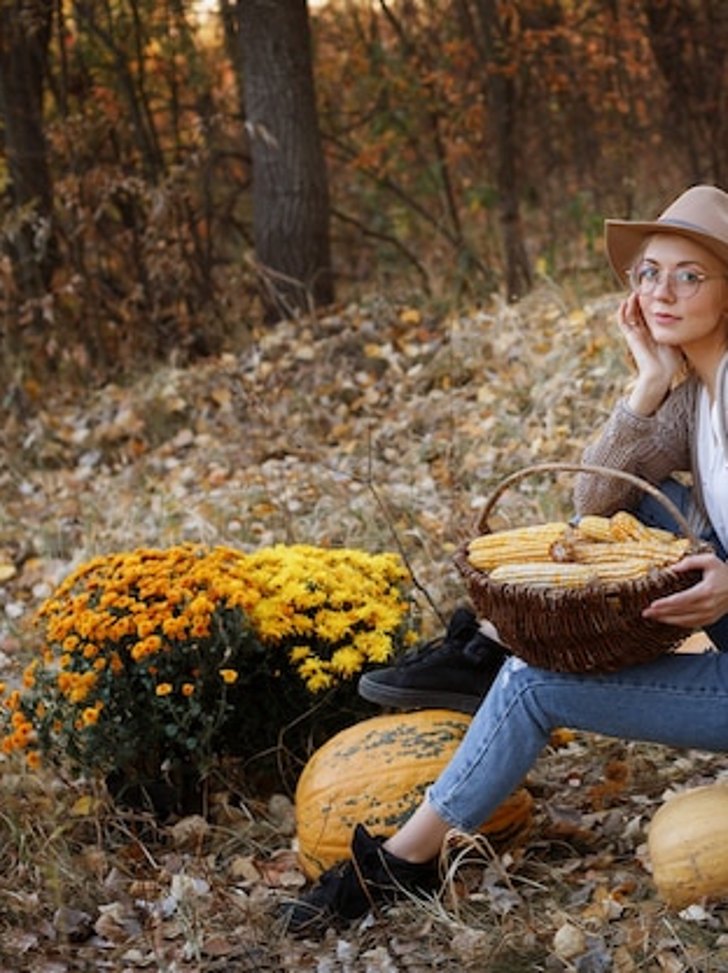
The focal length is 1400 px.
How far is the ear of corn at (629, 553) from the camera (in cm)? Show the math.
Opposite edges: (571, 554), (688, 553)
Physical size ≈ 24.6 cm
Apparent size = √((688 - 571)² + (554 - 553)²) = 117 px
Distance from the camera = focal length · physical size / apparent size = 1400 · 24.6 / 117 = 294.4 cm
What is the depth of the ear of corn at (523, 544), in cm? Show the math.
Opposite edges: (465, 549), (567, 533)
Physical size ≈ 22.6 cm
Apparent size = √((567 - 465)² + (549 - 533)²) = 103 px
Distance from the camera = focal length · physical size / apparent size = 1400 · 22.6 / 103 = 307.2 cm
